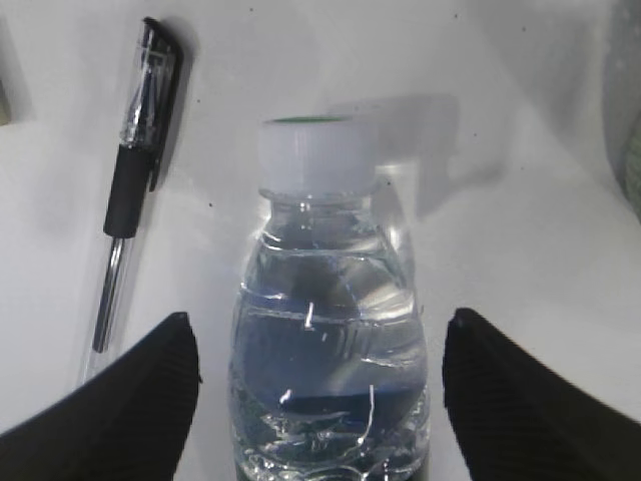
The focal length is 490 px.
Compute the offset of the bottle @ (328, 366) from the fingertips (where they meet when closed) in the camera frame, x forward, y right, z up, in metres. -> (0.039, 0.003, -0.022)
